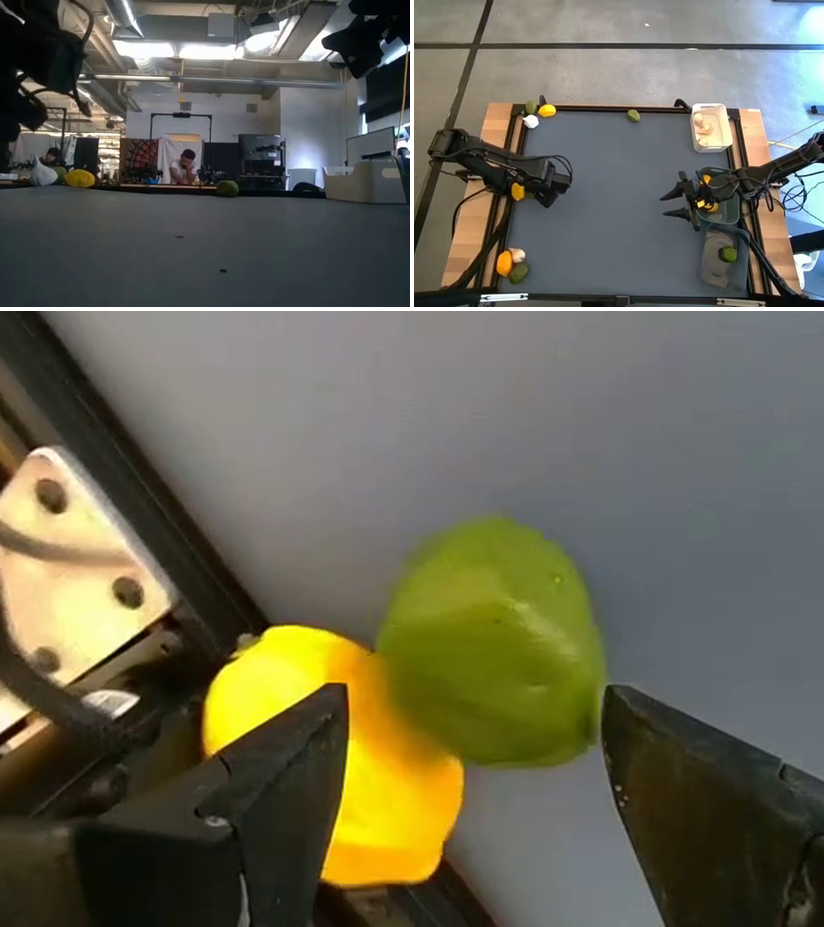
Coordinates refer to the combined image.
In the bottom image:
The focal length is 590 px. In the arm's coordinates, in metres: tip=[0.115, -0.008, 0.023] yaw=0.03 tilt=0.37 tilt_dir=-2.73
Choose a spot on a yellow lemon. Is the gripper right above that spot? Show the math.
Yellow lemon: pixel (401, 797)
Where the gripper would land: (459, 708)
Gap right in the image ≈ -0.012 m
Gap up in the image ≈ -0.027 m
Image right, in the arm's axes = (cos(yaw), sin(yaw)) = (cos(0.03), sin(0.03)) = (1.000, 0.030)
Image up, in the arm's axes = (-sin(yaw), cos(yaw)) = (-0.030, 1.000)
Move = gap right · image right + gap up · image up = -0.012 · (1.000, 0.030) + (-0.027) · (-0.030, 1.000) = (-0.011, -0.027) m
Goal = tip + move = (0.115, -0.008) + (-0.011, -0.027) = (0.104, -0.035) m
Length of the move = √((-0.011)² + (-0.027)²) = 0.029 m
Lined up (within 0.02 m)? 0.029 ≥ 0.02, so no
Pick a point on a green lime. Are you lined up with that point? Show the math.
Green lime: pixel (493, 645)
Where the gripper would land: (459, 708)
Gap right in the image ≈ 0.005 m
Gap up in the image ≈ 0.014 m
Image right, in the arm's axes = (cos(yaw), sin(yaw)) = (cos(0.03), sin(0.03)) = (1.000, 0.030)
Image up, in the arm's axes = (-sin(yaw), cos(yaw)) = (-0.030, 1.000)
Move = gap right · image right + gap up · image up = 0.005 · (1.000, 0.030) + 0.014 · (-0.030, 1.000) = (0.005, 0.014) m
Goal = tip + move = (0.115, -0.008) + (0.005, 0.014) = (0.120, 0.006) m
Length of the move = √(0.005² + 0.014²) = 0.015 m
Lined up (within 0.02 m)? 0.015 < 0.02, so yes
